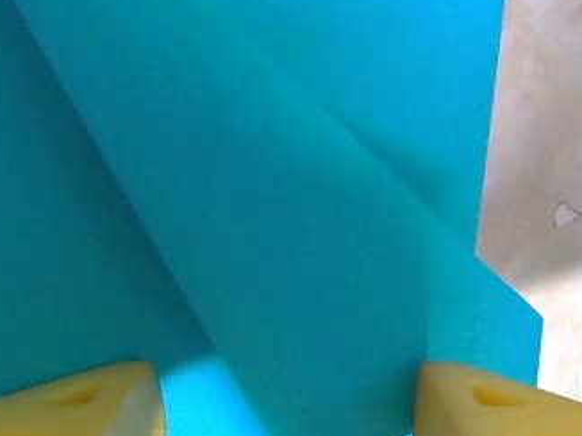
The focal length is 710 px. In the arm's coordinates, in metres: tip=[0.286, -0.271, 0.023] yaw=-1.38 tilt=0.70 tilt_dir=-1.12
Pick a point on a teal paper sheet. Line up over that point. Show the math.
Teal paper sheet: pixel (199, 159)
Going straight down, the gripper lands at: (281, 394)
Error right in the picture ≈ -0.014 m
Error up in the picture ≈ 0.036 m
Picture right, in the arm's axes = (cos(yaw), sin(yaw)) = (cos(-1.38), sin(-1.38)) = (0.190, -0.982)
Picture up, in the arm's axes = (-sin(yaw), cos(yaw)) = (0.982, 0.190)
Move = error right * picture right + error up * picture up = -0.014 * (0.190, -0.982) + 0.036 * (0.982, 0.190) = (0.033, 0.021) m
Target = tip + move = (0.286, -0.271) + (0.033, 0.021) = (0.319, -0.250) m
Distance to move = sqrt(0.033^2 + 0.021^2) = 0.039 m
Lined up before moving (within 0.02 m)? 0.039 >= 0.02, so no
